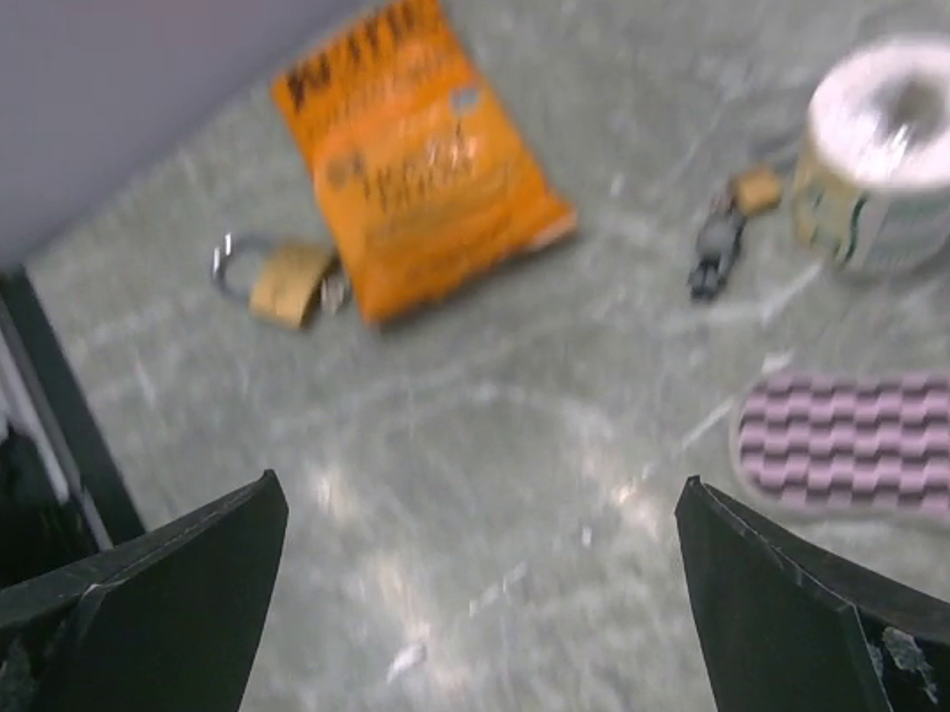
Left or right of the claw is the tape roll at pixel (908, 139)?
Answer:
Right
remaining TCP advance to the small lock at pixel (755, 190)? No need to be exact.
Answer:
Approx. 34 centimeters
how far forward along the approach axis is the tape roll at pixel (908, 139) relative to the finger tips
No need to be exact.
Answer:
Approx. 27 centimeters
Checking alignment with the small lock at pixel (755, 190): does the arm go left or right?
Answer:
Right
